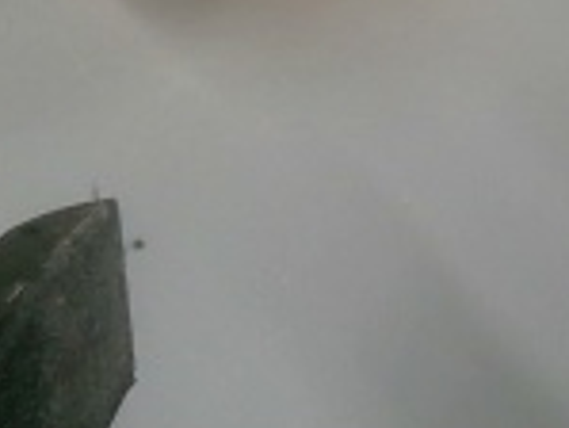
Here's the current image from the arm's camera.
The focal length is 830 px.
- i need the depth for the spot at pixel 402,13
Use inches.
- 7.7 inches
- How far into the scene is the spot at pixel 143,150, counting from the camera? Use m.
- 0.188 meters
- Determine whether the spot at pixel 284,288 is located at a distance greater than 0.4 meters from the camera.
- no
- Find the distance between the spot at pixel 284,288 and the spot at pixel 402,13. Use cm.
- 7.4 centimeters
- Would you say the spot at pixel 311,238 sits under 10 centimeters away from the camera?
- no
